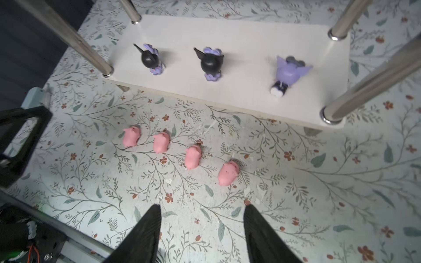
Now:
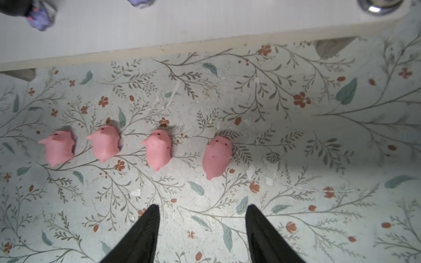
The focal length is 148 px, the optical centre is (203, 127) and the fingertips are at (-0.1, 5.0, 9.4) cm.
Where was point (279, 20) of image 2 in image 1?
[279, 110]
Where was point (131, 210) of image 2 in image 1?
[161, 191]
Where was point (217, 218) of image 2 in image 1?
[217, 215]
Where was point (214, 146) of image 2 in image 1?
[228, 165]
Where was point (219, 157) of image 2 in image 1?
[229, 173]
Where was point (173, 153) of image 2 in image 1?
[200, 163]
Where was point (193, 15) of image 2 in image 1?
[236, 93]
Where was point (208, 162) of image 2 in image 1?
[222, 174]
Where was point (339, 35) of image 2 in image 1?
[311, 127]
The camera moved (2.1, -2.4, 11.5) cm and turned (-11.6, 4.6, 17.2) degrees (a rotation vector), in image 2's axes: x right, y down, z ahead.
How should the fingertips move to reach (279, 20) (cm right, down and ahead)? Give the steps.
Match in image 1: (279, 110)
Lens distortion: small, but non-square pixels can throw off triangulation
Depth by eye ≈ 12.8 cm
Right of the camera ≈ 6.7 cm
Down from the camera ≈ -8.7 cm
From the fingertips = (right, down, depth) − fingertips = (6.7, -8.7, 12.8) − (-0.1, 5.0, 9.4) = (6.8, -13.7, 3.4) cm
If I closed now, would that point be between the fingertips? no
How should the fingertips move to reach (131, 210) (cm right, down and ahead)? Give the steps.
Match in image 1: (161, 191)
Lens distortion: small
Without the rotation = (161, 191) rotated by (11.6, -4.6, -17.2) degrees = (167, 170)
Parallax in y = 170 − 210 = -40 px
Pixels from centre = 170 − 127 = 43 px
Depth = (focal length × move down − pixels from centre × move ahead) / parallax = (148 × (-2.4) − 43 × 11.5) / (-40) = (-355.2 − 494.5) / (-40) = -849.7 / (-40) = 21.2 cm
Right of the camera ≈ -10.3 cm
Down from the camera ≈ 11.1 cm
From the fingertips = (right, down, depth) − fingertips = (-10.3, 11.1, 21.2) − (-0.1, 5.0, 9.4) = (-10.2, 6.1, 11.8) cm
If I closed now, would that point be between the fingertips? no
